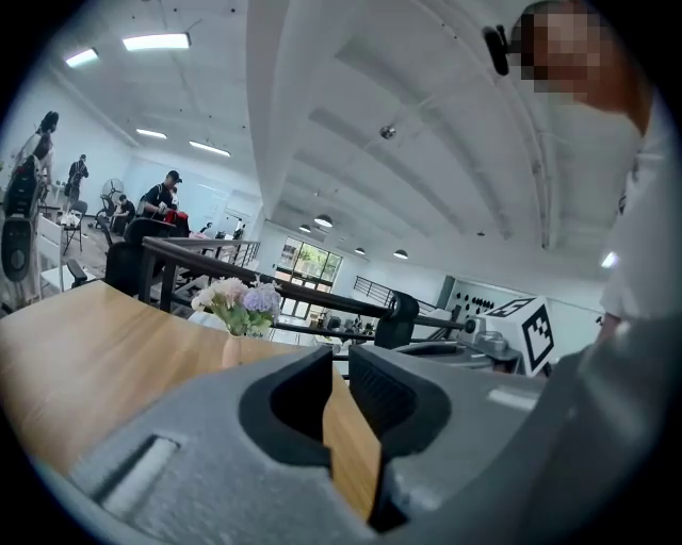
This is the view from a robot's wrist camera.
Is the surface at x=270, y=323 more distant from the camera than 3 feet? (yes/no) no
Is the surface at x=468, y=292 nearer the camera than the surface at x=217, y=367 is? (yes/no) no
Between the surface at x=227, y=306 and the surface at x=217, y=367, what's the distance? approx. 0.7 feet
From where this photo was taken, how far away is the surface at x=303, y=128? approx. 8.6 feet
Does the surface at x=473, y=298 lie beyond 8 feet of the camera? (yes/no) yes
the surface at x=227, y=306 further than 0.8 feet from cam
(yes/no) yes
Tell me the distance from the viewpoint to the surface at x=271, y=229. approx. 21.1 feet
